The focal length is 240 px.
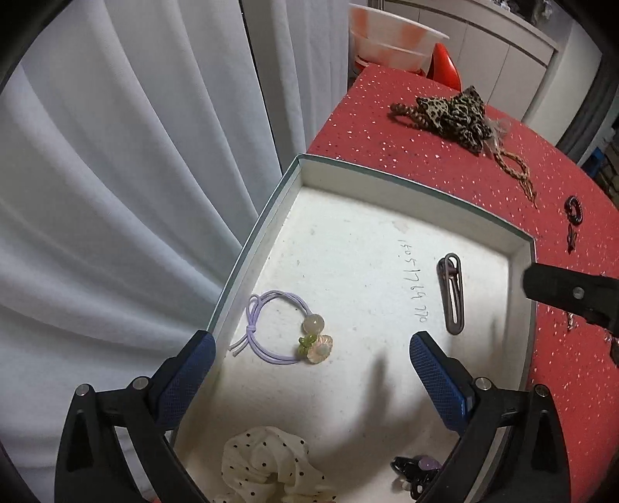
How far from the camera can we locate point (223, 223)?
36.3 centimetres

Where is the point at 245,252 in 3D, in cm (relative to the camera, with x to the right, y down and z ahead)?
(-4.1, -0.8, 14.6)

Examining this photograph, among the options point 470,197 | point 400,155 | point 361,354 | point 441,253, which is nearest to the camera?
point 361,354

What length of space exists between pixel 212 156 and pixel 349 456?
0.376 m

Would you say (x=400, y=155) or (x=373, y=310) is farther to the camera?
(x=400, y=155)

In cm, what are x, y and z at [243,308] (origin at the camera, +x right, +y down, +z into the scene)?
(-4.7, 3.0, 15.9)

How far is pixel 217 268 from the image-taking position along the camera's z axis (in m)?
0.439

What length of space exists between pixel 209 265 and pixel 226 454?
355mm

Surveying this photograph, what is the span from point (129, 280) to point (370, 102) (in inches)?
15.70

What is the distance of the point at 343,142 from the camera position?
0.220 meters

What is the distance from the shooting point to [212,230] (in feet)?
1.153

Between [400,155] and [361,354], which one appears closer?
[361,354]

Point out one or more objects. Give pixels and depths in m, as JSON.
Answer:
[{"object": "box", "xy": [298, 170], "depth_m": 0.176}, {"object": "brown hair clip", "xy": [452, 293], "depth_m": 0.153}, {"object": "cream polka-dot scrunchie", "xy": [267, 464], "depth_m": 0.105}]

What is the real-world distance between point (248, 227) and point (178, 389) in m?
0.426

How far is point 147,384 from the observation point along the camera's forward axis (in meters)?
0.062

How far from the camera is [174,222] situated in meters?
0.295

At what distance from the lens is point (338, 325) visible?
153mm

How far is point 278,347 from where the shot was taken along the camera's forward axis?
151 mm
